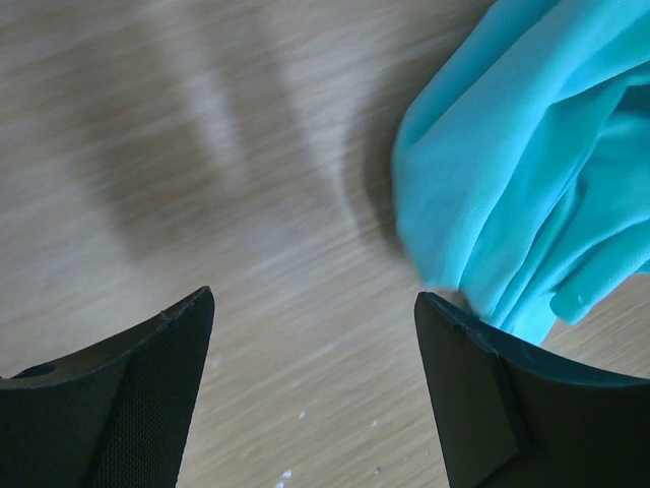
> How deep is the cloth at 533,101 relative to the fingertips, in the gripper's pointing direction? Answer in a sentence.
The fingertips would come level with the cloth at 533,101 after a forward move of 5.6 cm.
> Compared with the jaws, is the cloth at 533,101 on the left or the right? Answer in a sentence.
To reach the cloth at 533,101, the hand has to go right.
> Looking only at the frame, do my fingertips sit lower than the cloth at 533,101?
Yes.
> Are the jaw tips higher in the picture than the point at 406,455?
Yes.
